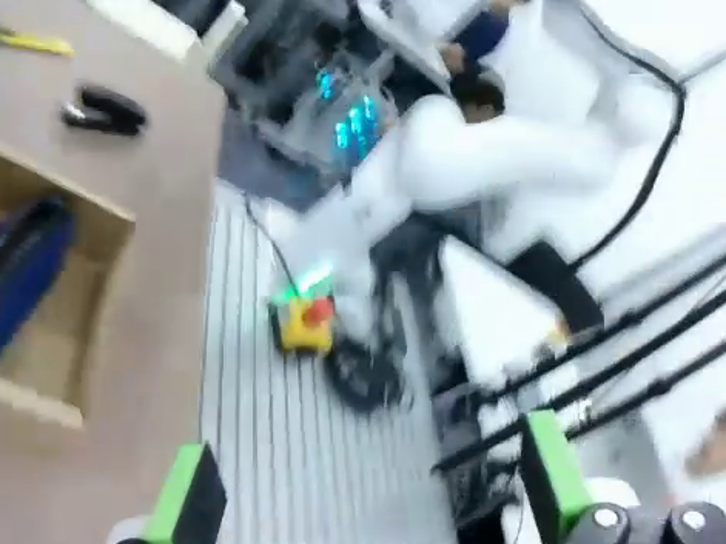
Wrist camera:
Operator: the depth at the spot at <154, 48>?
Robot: 0.849m.
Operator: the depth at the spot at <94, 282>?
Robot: 0.543m.
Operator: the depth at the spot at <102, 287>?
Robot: 0.543m.
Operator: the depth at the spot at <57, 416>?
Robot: 0.359m.
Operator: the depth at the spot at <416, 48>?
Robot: 2.382m.
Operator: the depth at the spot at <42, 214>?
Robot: 0.426m.
